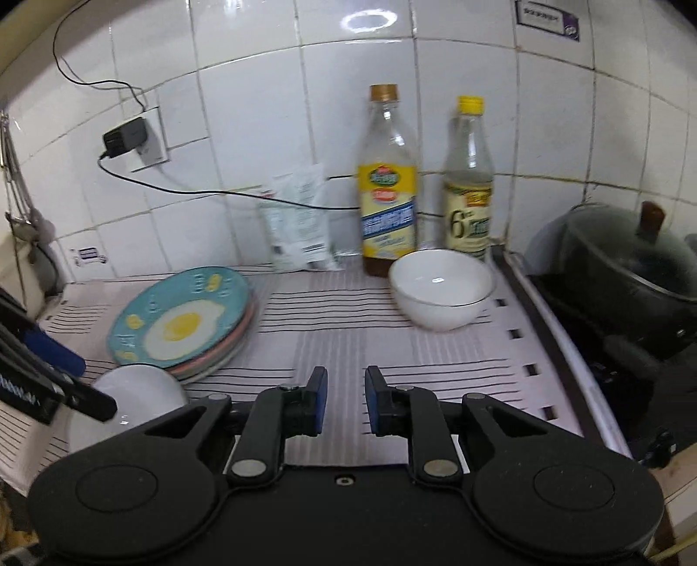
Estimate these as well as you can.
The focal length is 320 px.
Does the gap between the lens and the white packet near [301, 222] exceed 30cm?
Yes
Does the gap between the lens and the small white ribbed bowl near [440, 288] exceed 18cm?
Yes
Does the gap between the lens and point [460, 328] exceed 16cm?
Yes
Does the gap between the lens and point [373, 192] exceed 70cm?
No
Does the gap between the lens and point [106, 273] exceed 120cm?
No
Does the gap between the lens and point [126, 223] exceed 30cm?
Yes
